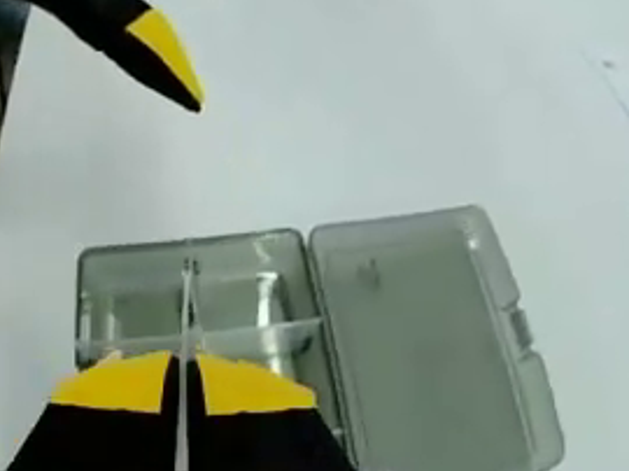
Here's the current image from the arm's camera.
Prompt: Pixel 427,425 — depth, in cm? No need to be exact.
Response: ~23 cm.

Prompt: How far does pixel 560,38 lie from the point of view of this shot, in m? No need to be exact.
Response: ~0.46 m.

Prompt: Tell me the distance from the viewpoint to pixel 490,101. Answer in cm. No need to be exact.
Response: ~39 cm.

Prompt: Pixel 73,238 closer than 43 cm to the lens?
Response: Yes.

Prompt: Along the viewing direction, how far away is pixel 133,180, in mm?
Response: ~308 mm.

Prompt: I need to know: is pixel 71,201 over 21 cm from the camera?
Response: Yes.

